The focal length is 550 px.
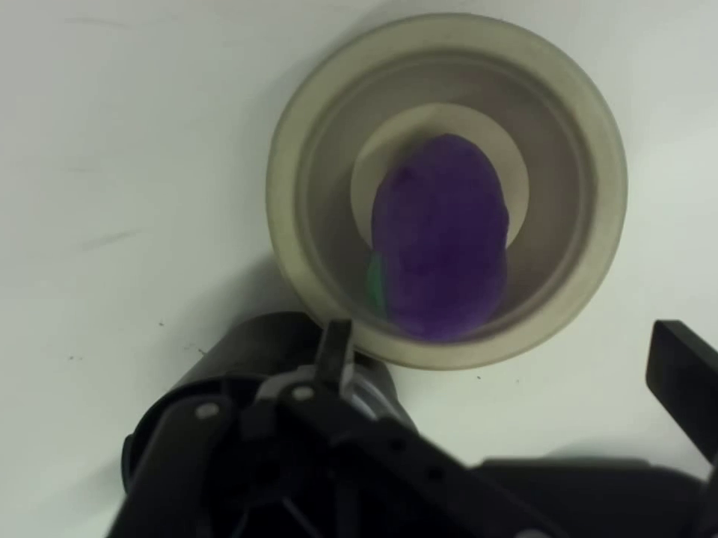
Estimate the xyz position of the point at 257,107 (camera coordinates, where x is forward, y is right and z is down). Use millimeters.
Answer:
(267, -48, -77)

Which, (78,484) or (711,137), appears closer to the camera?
(711,137)

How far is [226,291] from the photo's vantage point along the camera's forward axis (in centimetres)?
29.6

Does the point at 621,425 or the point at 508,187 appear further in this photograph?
the point at 621,425

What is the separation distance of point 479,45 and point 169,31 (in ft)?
0.471

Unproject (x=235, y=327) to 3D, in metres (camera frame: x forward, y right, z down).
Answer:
(0.302, -0.066, 0.032)

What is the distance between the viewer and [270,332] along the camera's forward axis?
0.259 m

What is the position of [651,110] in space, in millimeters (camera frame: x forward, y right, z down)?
(250, 137, -74)

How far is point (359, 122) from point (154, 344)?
16.6 cm

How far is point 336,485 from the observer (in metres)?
0.098

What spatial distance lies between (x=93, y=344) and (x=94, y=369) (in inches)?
0.62

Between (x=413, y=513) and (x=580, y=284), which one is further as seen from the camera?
(x=580, y=284)

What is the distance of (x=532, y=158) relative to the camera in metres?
0.257

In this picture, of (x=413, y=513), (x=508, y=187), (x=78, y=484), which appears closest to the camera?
(x=413, y=513)

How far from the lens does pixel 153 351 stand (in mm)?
310

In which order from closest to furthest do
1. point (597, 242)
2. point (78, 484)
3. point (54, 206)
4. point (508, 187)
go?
point (597, 242) → point (508, 187) → point (54, 206) → point (78, 484)

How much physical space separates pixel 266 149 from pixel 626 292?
0.197 metres

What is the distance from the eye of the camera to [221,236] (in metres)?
0.287

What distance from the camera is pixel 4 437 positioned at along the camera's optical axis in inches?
13.21

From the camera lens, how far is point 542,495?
0.287ft

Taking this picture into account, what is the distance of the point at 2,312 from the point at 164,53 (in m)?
0.169

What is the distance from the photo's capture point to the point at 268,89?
264 mm

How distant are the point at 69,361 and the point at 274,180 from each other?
0.172 meters
